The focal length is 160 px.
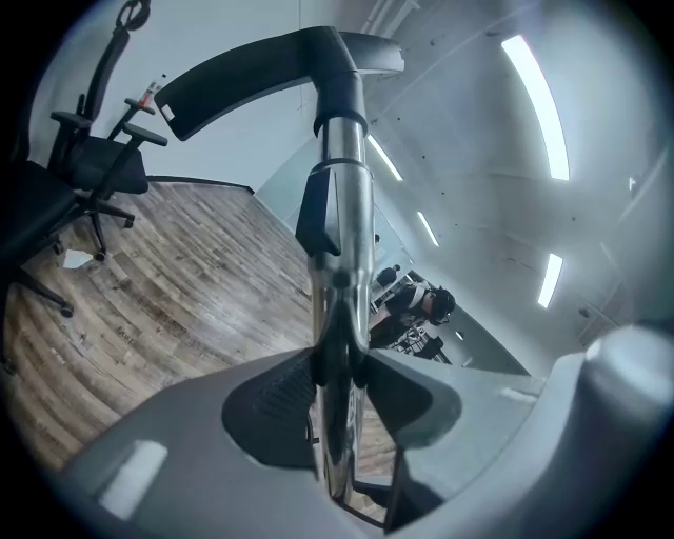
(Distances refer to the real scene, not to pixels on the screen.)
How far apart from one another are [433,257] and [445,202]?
2.150m

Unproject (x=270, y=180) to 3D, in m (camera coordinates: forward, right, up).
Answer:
(3.849, -1.951, 2.668)

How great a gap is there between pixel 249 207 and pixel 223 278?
2.473 metres

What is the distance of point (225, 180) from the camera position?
2.462 metres

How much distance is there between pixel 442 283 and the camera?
15.048 feet

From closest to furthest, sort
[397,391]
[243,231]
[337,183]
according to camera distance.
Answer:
[397,391] → [337,183] → [243,231]

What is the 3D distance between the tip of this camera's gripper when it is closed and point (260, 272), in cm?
194.2

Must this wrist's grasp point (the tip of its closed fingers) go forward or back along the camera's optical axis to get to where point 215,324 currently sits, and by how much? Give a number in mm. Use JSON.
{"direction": "forward", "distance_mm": 772}

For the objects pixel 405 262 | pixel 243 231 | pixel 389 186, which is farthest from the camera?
pixel 405 262

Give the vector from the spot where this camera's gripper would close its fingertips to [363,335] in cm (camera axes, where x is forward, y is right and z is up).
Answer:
(-1.5, 0.7, 1.6)

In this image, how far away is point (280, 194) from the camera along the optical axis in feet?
13.360

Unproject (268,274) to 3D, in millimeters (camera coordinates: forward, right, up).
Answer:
(1905, -908, 13)

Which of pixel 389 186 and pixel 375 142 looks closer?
pixel 375 142

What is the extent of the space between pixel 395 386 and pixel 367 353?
0.030 m

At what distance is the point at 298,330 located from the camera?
161.5 centimetres

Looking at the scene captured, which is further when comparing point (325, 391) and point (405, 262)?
point (405, 262)

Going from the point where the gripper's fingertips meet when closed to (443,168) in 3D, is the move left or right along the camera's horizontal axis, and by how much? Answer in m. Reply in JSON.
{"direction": "right", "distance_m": 2.377}

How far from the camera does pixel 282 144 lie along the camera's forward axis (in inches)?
115.43

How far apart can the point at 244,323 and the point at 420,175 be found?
4.858 metres

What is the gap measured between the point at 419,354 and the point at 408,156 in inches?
194.57

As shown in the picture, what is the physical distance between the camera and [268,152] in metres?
2.779

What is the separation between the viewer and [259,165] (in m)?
3.016

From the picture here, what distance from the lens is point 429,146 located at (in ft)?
8.622

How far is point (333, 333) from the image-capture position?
9.3 cm

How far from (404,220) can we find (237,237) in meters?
4.898

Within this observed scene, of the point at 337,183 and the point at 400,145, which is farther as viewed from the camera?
the point at 400,145

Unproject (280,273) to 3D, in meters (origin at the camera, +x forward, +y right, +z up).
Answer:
(2.206, -0.852, 0.030)
